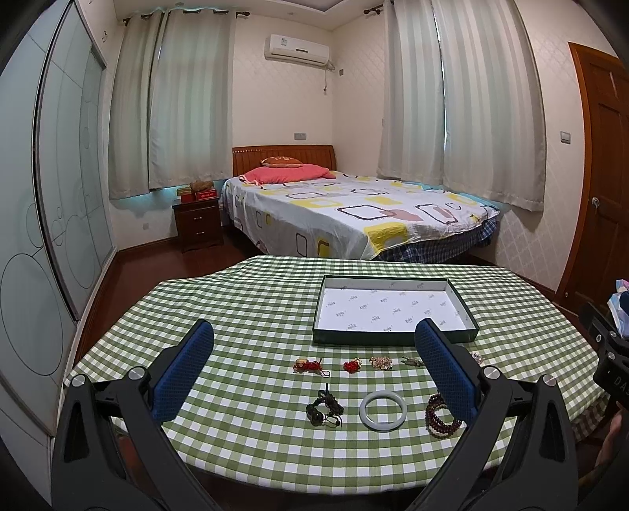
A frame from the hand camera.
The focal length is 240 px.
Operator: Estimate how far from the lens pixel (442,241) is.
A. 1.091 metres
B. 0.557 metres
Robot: A
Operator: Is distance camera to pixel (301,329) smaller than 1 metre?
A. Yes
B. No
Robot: A
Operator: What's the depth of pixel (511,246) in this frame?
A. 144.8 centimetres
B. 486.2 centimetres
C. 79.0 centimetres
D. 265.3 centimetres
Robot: A
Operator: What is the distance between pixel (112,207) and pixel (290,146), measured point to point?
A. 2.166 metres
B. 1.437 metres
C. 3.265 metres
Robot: A
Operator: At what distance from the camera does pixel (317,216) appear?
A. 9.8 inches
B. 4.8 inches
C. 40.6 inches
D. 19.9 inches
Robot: C
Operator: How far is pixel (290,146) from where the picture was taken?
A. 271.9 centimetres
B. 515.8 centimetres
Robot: A
